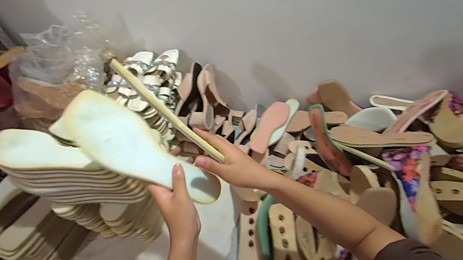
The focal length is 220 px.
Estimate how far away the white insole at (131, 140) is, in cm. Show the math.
Edges: (67, 105), (213, 202)
True size ≈ 26.1 cm
Size in the image = sqrt((213 - 67)^2 + (202 - 105)^2) = 175 px
Depth = focal length * true size / size in the image = 220 * 26.1 / 175 = 32.8 cm
